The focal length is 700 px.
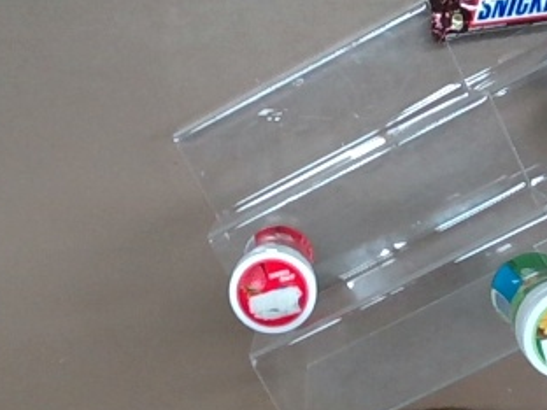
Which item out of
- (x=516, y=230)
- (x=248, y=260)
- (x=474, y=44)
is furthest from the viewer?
(x=474, y=44)

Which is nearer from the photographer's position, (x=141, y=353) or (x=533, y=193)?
(x=533, y=193)

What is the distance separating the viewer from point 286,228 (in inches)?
19.28

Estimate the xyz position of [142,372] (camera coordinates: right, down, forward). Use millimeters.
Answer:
(-114, 148, 624)

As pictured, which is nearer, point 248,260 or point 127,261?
point 248,260

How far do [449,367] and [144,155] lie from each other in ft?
0.98

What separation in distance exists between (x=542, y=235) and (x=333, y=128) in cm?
18.9

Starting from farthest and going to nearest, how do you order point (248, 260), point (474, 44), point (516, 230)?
point (474, 44) → point (516, 230) → point (248, 260)

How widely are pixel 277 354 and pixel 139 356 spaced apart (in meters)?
0.15

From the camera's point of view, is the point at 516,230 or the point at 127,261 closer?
the point at 516,230

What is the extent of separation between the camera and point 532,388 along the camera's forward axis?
600 millimetres

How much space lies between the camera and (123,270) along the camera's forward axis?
0.61 metres

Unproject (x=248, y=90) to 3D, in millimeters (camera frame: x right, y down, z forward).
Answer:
(-20, -94, 574)

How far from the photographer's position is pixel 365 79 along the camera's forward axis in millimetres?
564

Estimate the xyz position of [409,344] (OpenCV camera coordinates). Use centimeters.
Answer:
(10.1, 10.4, 51.1)

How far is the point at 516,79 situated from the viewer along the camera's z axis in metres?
0.55

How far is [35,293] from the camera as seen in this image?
0.62 metres

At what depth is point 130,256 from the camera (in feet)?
1.99

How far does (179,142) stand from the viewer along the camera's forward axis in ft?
1.92

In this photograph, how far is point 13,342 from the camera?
627 mm

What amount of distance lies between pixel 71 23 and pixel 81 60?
30 millimetres

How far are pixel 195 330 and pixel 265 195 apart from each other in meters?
0.14

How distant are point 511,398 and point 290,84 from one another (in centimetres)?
33.6
